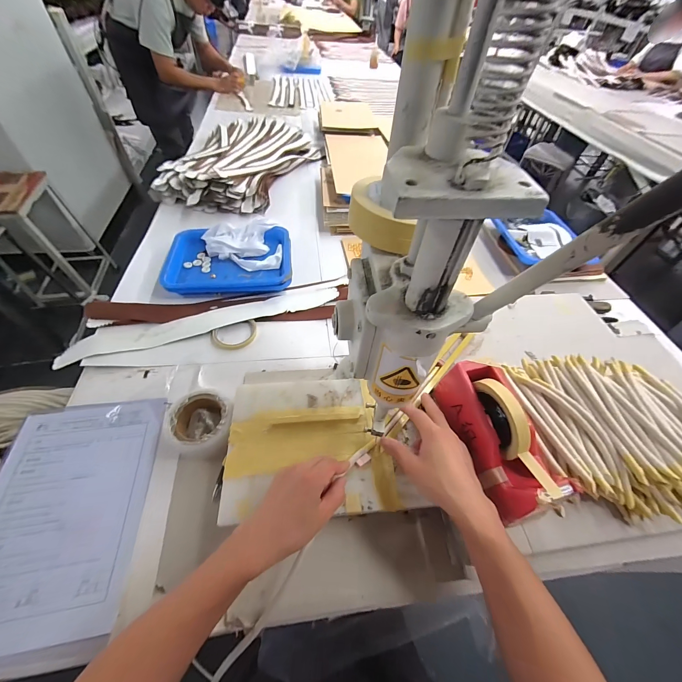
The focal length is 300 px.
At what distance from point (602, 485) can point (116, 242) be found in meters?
2.231

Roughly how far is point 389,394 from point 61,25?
2.280 meters

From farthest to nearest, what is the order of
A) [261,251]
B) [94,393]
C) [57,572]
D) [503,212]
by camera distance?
[261,251] > [94,393] > [57,572] > [503,212]

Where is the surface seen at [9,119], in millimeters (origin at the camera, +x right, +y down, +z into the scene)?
(-1237, -826, 1108)

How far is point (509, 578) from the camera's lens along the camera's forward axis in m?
0.299

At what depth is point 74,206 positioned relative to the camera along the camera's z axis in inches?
54.38

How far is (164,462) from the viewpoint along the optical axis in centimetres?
45.6

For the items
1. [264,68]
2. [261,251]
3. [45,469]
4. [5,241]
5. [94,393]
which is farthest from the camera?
[264,68]

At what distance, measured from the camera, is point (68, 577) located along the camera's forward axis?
0.365 metres

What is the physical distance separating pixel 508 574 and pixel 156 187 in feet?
3.616

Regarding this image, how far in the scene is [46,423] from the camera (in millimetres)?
474

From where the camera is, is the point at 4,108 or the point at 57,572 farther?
the point at 4,108

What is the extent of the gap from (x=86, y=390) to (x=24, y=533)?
0.699 ft

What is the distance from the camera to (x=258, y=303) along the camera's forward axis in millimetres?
657

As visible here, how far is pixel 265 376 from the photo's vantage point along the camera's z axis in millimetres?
561

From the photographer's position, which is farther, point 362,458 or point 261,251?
point 261,251

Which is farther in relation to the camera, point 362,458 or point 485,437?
point 362,458

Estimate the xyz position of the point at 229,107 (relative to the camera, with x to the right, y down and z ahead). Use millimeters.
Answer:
(-510, -1070, 1360)

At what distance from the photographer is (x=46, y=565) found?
0.367 m

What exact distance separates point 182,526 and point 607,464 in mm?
569

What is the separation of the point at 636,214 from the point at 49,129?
200.7 centimetres

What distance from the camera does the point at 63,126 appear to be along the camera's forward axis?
4.468 feet

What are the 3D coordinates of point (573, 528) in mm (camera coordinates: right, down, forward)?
(300, 241, 382)
